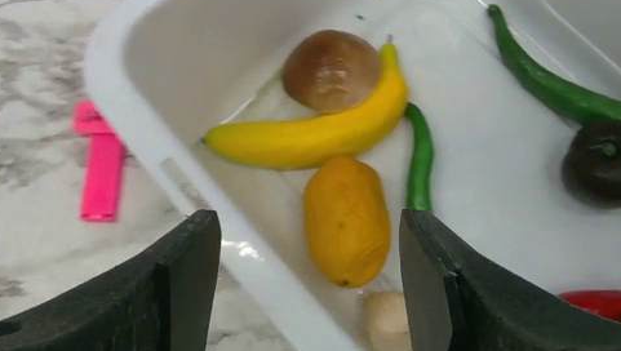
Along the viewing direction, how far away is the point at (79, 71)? The depth is 45.5 centimeters.
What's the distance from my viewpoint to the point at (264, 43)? It's about 41.5 centimeters away.
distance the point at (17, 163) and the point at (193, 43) My estimate is 18.9 centimeters.
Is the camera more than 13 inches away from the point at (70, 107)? Yes.
